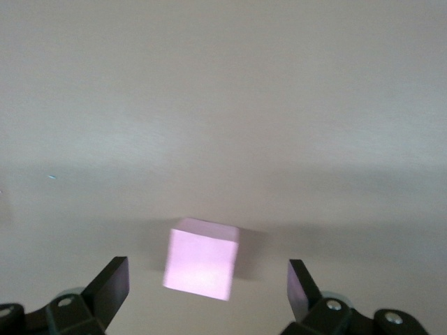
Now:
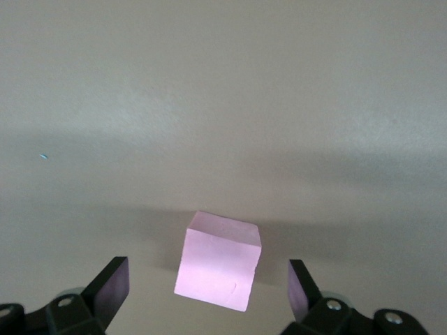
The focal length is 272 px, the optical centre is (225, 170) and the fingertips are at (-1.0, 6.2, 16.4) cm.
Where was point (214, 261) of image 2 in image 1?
[198, 256]
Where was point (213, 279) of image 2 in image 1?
[197, 272]
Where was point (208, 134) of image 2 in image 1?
[192, 151]
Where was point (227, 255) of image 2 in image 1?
[208, 250]
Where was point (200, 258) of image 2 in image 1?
[186, 254]
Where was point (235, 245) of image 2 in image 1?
[215, 242]
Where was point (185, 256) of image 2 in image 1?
[173, 253]
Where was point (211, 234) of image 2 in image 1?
[194, 234]
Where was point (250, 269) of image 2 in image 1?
[229, 262]
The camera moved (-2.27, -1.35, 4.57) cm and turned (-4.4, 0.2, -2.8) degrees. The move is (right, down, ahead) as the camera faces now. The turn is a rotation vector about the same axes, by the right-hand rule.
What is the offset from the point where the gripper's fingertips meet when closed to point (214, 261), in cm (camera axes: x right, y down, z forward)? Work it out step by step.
Same point in image 1: (198, 256)
Lens distortion: small
With the camera's turn undone = (198, 256) rotated by (4.4, -0.2, 2.8) degrees = (194, 232)
Parallax in y = 232 - 261 = -29 px
Pixels from centre = 232 - 170 = 62 px
Depth = (focal length × move down - pixels from centre × move ahead) / parallax = (272 × (-1.35) - 62 × 4.57) / (-29) = (-367.2 - 283.34) / (-29) = -650.54 / (-29) = 22.4 cm
Right of the camera = (x - centre x) × depth / focal length = (214 - 225) × 22.4 / 272 = -0.9 cm
Down from the camera = (y - centre y) × depth / focal length = (261 - 170) × 22.4 / 272 = 7.5 cm
Offset = (right, down, depth) - fingertips = (-0.9, 7.5, 22.4) - (-1.0, 6.2, 16.4) = (0.1, 1.3, 6.0) cm
Between the fingers? no
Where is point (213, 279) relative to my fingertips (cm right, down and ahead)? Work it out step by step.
Same point in image 1: (197, 272)
Lens distortion: small
With the camera's turn undone = (197, 272) rotated by (4.4, -0.2, 2.8) degrees = (192, 247)
Parallax in y = 247 - 279 = -32 px
Pixels from centre = 247 - 170 = 77 px
Depth = (focal length × move down - pixels from centre × move ahead) / parallax = (272 × (-1.35) - 77 × 4.57) / (-32) = (-367.2 - 351.89) / (-32) = -719.09 / (-32) = 22.5 cm
Right of the camera = (x - centre x) × depth / focal length = (213 - 225) × 22.5 / 272 = -1.0 cm
Down from the camera = (y - centre y) × depth / focal length = (279 - 170) × 22.5 / 272 = 9.0 cm
Offset = (right, down, depth) - fingertips = (-1.0, 9.0, 22.5) - (-1.0, 6.2, 16.4) = (0.0, 2.8, 6.1) cm
Between the fingers? no
